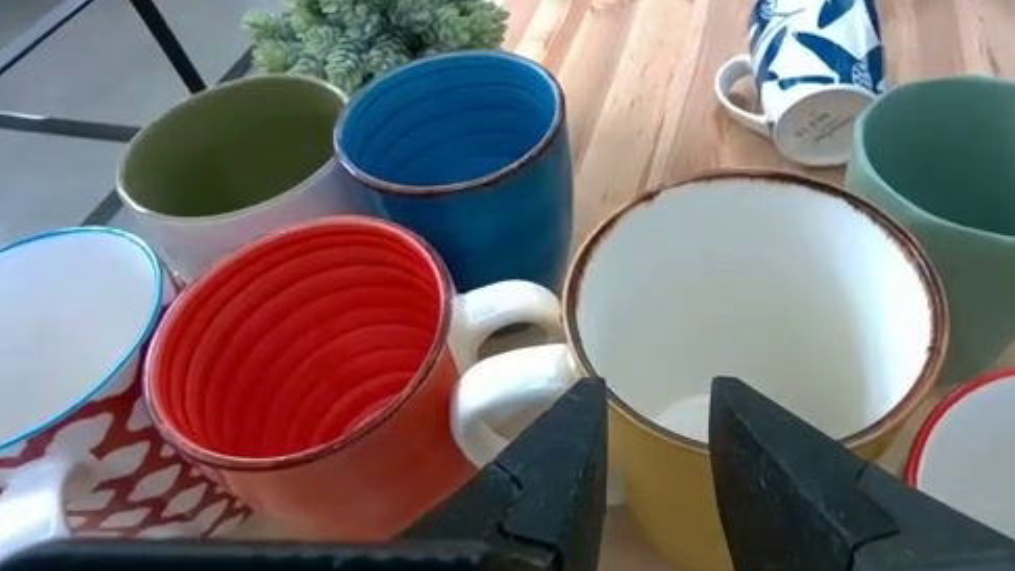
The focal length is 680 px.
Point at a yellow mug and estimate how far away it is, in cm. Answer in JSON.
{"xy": [751, 278], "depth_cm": 20.4}
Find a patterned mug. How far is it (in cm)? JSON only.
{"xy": [51, 449], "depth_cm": 18.1}
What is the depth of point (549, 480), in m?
0.07
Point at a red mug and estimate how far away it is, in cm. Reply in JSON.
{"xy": [315, 340], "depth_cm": 23.2}
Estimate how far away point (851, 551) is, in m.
0.06
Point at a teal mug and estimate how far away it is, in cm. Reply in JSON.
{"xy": [991, 163], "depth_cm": 26.4}
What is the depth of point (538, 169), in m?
0.24
